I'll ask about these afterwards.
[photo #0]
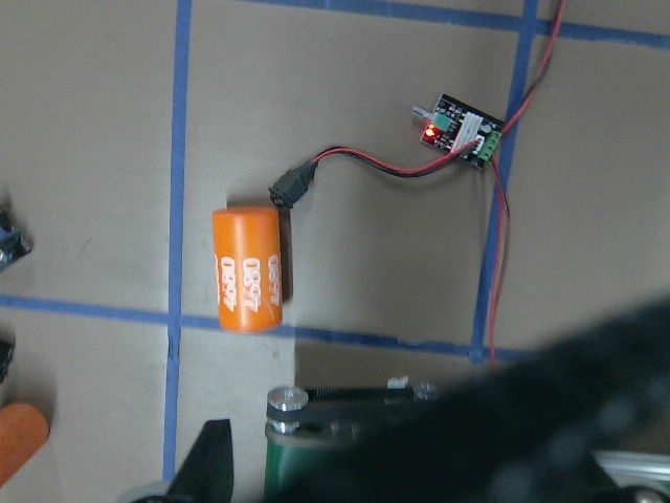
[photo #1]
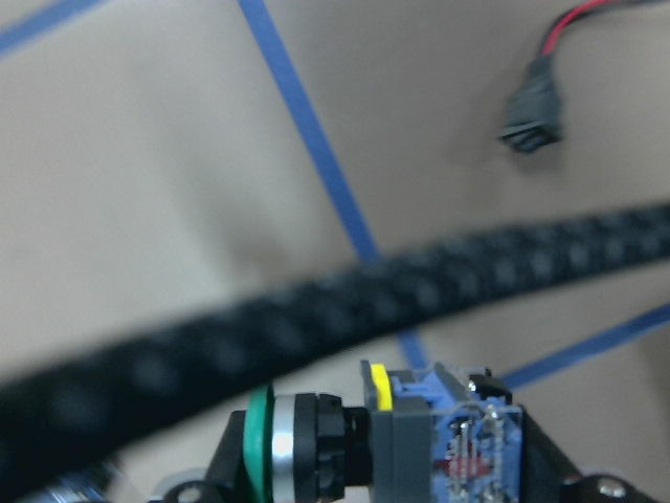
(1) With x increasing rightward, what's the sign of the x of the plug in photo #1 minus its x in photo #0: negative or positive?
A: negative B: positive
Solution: B
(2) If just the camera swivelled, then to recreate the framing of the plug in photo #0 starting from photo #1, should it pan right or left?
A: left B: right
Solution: B
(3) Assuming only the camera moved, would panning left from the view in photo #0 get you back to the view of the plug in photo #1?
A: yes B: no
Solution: A
